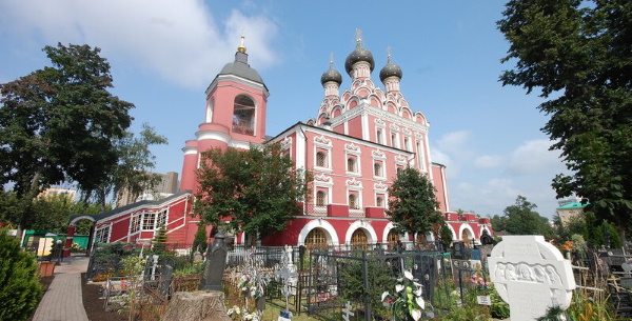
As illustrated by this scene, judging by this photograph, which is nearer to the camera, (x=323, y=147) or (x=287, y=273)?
(x=287, y=273)

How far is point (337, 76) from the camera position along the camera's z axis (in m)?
34.4

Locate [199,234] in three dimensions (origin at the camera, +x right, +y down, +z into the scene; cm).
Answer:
(-730, 462, 1780)

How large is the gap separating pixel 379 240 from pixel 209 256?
16.1 meters

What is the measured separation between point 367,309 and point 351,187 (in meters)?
16.4

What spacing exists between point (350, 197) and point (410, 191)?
4.91m

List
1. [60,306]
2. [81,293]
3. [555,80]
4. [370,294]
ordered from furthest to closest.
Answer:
[555,80], [81,293], [60,306], [370,294]

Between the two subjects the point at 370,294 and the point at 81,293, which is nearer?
the point at 370,294

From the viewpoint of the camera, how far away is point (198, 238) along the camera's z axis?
17.7 meters

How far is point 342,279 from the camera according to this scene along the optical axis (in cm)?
678

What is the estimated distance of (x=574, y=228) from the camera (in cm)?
4972

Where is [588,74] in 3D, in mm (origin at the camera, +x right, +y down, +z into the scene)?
(10085, -3199, 10516)

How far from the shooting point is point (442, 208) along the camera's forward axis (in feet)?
96.8

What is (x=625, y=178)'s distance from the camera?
353 inches

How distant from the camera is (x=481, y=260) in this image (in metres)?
11.0

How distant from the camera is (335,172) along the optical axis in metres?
21.2

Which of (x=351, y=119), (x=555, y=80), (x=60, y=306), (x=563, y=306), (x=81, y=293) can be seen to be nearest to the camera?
(x=563, y=306)

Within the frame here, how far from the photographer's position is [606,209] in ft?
28.8

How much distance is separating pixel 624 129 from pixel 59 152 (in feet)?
90.5

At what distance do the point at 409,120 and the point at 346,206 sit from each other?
14.9 meters

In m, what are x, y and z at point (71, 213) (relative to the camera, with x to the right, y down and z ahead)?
(-33.53, 7.21, 38.88)

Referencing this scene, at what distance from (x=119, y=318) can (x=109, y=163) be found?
17890 millimetres

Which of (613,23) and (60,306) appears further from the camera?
(613,23)
